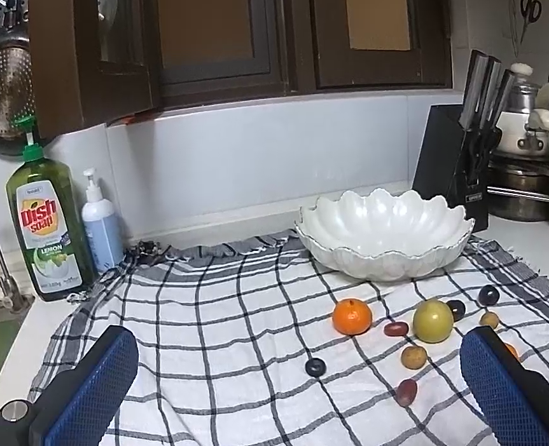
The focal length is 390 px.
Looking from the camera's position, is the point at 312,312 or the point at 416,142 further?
the point at 416,142

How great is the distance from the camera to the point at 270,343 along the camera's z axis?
17.42 inches

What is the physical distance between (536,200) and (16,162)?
99.3 cm

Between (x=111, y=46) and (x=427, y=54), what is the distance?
67.9 cm

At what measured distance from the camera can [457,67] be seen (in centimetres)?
80.7

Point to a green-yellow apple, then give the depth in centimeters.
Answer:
[432,321], 39.4 centimeters

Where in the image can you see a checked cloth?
[240, 434]

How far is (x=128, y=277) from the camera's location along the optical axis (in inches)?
24.11

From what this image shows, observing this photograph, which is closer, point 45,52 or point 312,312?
point 45,52

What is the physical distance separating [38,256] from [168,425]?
372 millimetres

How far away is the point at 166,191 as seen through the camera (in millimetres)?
682

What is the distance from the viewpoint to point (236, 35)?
765mm

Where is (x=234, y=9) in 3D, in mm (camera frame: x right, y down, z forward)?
(-91, -454, 746)

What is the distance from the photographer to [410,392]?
1.080 ft

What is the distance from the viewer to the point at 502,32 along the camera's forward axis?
717 millimetres

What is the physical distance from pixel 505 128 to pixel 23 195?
34.06 inches

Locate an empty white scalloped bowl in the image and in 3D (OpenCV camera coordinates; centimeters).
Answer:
(382, 232), at (19.3, 1.7, 68.3)

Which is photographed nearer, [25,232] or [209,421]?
[209,421]

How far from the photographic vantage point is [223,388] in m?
0.376

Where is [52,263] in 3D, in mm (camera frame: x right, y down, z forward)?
(-353, 64, 547)
